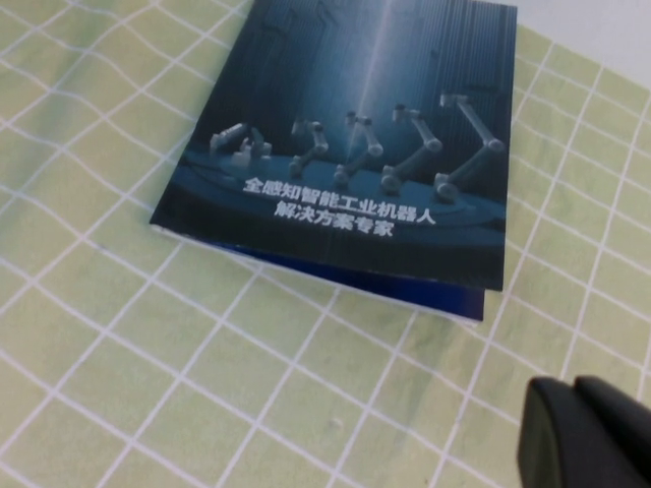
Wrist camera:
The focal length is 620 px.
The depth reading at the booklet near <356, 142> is 43.9 centimetres.
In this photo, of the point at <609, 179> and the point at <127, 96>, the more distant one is the point at <609, 179>.
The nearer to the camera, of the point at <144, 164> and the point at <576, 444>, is the point at <576, 444>.
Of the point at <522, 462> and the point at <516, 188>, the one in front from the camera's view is the point at <522, 462>.
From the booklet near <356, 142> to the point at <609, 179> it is 21.3 centimetres.
